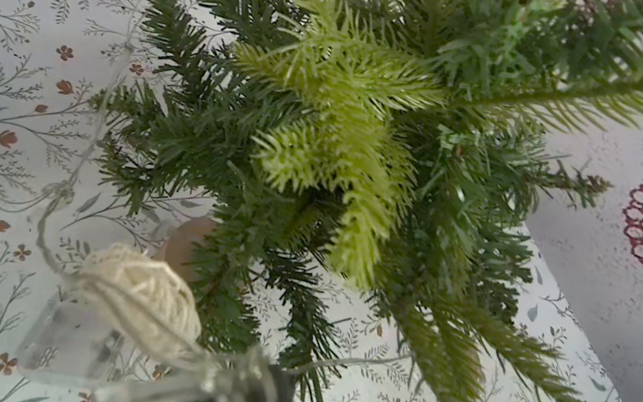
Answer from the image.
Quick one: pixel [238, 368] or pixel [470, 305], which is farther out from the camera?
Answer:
pixel [470, 305]
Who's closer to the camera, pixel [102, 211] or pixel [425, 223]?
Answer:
pixel [425, 223]
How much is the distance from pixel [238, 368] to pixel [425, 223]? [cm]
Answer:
13.1 cm
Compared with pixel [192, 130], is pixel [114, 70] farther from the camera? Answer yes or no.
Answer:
yes
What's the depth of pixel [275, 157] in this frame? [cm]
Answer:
12.9 cm
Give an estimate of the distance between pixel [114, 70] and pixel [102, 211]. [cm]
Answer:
14.7 cm
